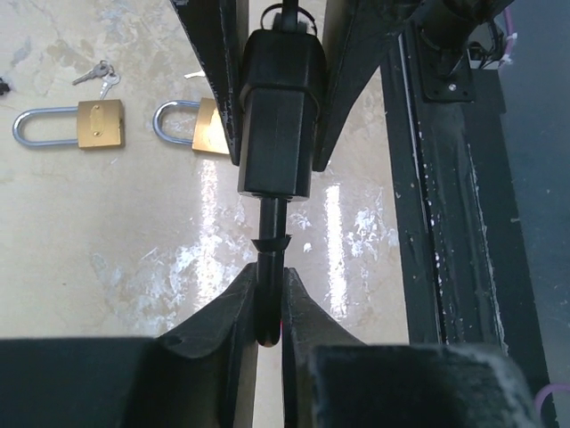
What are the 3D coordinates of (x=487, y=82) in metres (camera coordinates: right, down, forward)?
(0.265, -0.181, 0.463)

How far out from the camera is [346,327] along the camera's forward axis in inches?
14.59

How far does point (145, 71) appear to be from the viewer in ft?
1.377

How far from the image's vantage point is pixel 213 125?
39.5 centimetres

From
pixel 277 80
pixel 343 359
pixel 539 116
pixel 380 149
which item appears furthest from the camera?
pixel 539 116

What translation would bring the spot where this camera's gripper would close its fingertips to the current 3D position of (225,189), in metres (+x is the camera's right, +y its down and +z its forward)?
(-0.065, -0.055, 0.245)

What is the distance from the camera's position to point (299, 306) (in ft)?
0.319

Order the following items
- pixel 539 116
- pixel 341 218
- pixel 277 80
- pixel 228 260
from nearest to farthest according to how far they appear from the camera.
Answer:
pixel 277 80, pixel 228 260, pixel 341 218, pixel 539 116

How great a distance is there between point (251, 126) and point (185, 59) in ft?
1.272

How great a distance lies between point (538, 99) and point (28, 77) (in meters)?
0.645

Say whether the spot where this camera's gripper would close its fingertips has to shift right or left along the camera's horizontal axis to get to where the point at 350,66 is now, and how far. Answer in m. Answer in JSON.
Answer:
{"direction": "right", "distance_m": 0.027}

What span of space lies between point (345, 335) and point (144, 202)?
0.350m

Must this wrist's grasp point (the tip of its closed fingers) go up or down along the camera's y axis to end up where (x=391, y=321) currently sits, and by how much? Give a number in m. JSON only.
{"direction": "down", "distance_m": 0.090}

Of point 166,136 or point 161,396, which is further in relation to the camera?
point 166,136

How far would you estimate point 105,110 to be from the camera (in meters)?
0.387

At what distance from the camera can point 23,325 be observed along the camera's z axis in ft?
1.106

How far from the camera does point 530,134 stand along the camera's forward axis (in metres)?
0.449

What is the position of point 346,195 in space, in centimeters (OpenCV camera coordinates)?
(6.6, -2.5, 40.8)

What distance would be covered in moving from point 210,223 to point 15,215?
0.203 metres

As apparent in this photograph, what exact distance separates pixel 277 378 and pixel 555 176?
16.51 inches

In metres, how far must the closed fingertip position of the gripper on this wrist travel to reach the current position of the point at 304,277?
0.236

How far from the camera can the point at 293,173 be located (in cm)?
10.3

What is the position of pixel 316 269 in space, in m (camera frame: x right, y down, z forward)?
(0.028, 0.058, 0.382)

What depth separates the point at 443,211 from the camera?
41.2cm

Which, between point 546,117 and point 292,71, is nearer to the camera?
point 292,71

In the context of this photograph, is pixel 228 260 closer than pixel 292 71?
No

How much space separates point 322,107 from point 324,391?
102 mm
